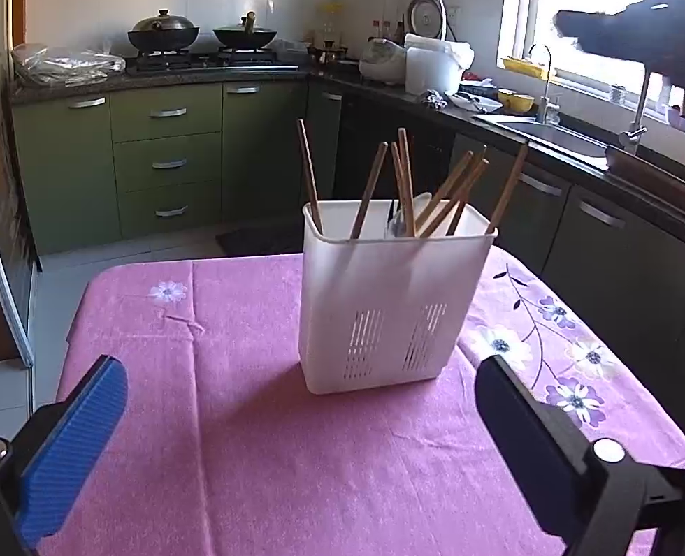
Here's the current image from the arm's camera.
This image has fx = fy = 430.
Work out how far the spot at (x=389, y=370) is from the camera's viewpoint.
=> About 37.2 cm.
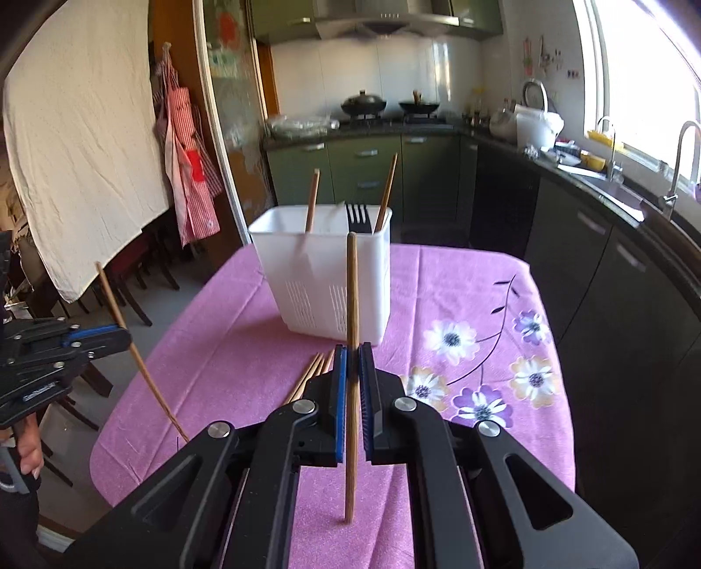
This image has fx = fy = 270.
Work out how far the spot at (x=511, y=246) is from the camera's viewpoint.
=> About 111.3 cm.
